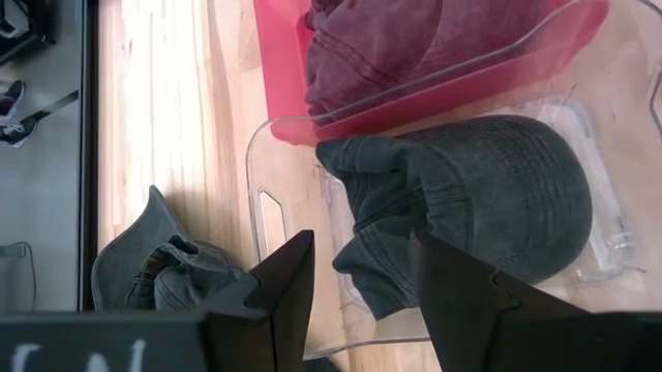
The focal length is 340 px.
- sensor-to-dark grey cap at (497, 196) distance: 23.8 centimeters.
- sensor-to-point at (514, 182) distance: 23.7 centimeters.
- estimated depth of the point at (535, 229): 23.5 centimeters.
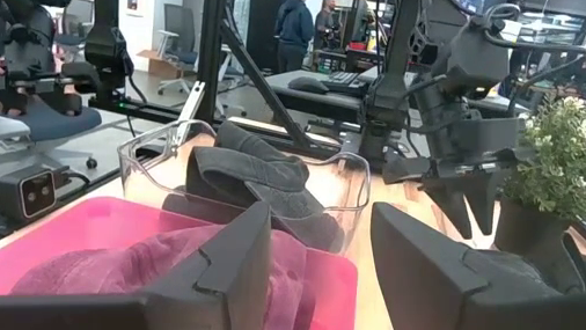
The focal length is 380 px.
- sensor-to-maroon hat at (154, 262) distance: 27.8 centimeters.
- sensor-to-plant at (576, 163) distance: 43.2 centimeters.
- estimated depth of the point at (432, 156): 44.4 centimeters.
